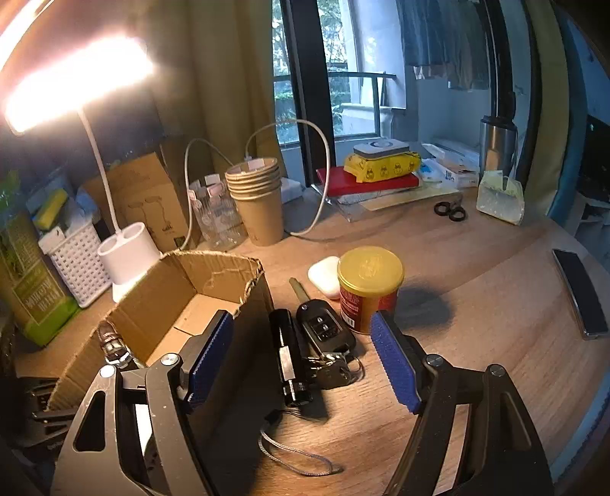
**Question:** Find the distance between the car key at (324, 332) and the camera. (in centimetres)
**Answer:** 19.5

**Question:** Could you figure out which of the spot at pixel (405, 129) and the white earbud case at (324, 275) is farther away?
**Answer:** spot at pixel (405, 129)

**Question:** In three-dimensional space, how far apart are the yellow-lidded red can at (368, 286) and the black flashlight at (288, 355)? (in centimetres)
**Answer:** 8.1

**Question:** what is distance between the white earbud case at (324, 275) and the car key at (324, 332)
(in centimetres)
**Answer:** 7.0

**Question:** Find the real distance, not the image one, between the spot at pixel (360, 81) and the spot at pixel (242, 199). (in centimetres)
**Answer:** 233.0

